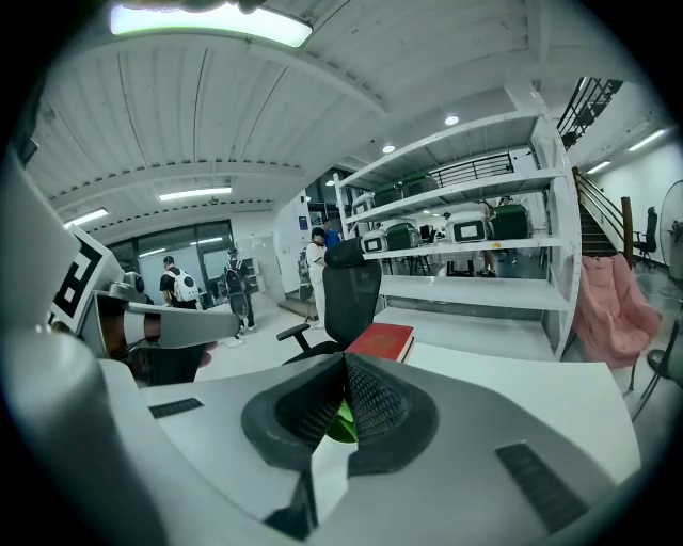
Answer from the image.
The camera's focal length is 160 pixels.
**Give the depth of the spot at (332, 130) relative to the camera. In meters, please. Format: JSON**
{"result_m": 1.90}

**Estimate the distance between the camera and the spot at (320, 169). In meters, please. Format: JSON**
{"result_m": 2.61}

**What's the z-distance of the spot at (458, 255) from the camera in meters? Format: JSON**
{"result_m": 2.47}

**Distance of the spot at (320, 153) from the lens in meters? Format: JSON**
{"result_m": 2.47}

